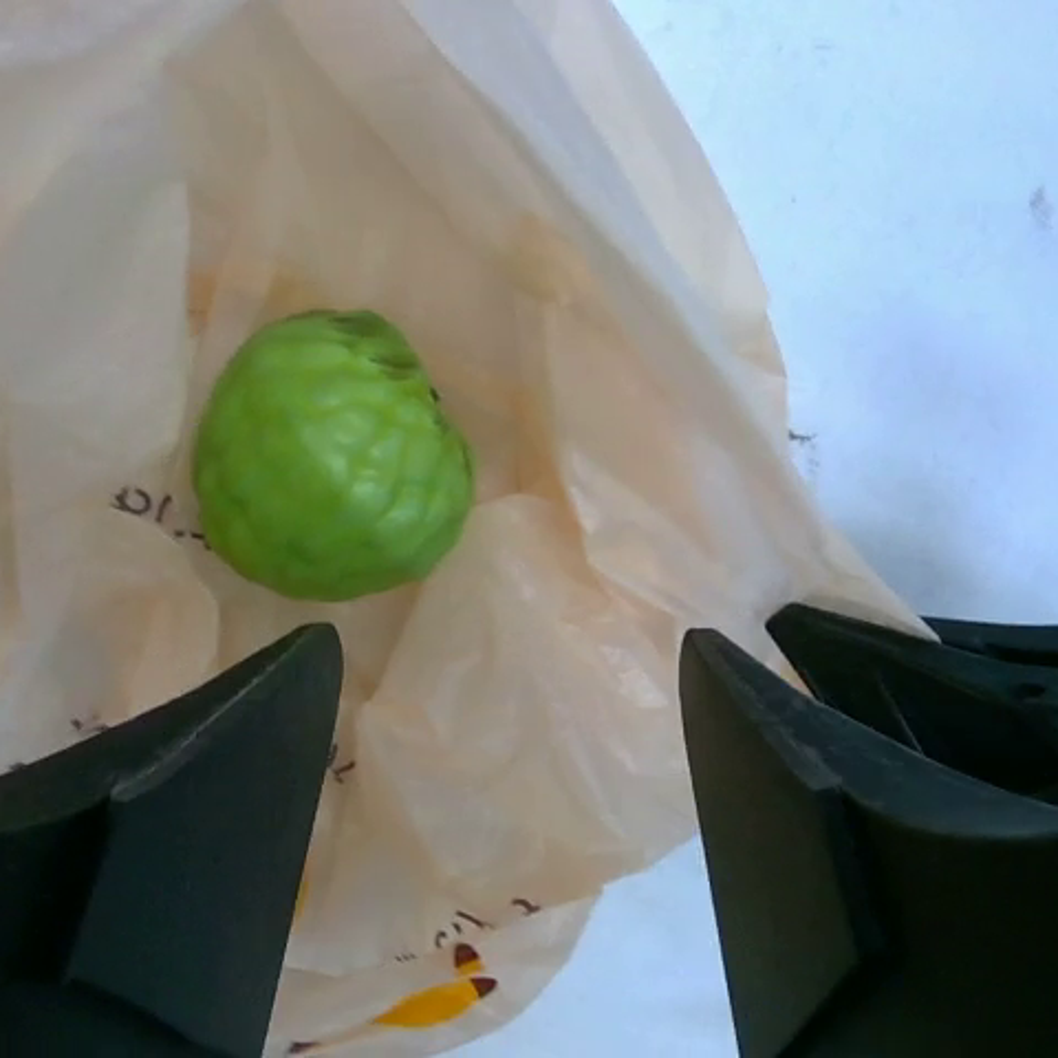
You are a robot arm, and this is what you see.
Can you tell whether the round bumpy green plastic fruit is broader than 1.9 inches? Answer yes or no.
yes
